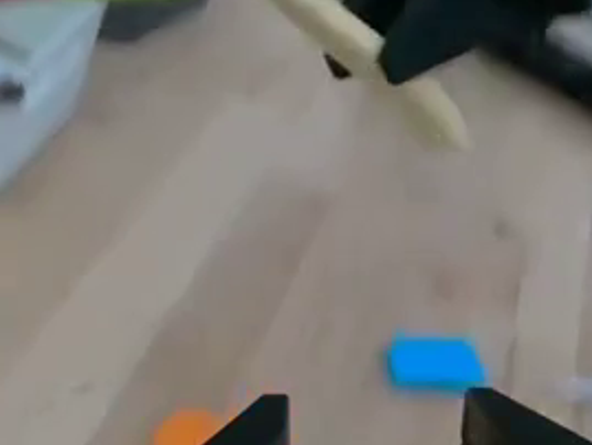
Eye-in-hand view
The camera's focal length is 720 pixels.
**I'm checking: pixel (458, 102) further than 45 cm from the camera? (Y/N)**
Y

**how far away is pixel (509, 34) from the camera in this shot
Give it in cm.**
approximately 23.5 cm

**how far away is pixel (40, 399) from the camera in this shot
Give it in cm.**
approximately 30.8 cm

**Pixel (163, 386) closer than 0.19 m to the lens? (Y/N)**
N

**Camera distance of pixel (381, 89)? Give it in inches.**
approximately 8.8 in

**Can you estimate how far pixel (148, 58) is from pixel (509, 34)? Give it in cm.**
approximately 30.8 cm

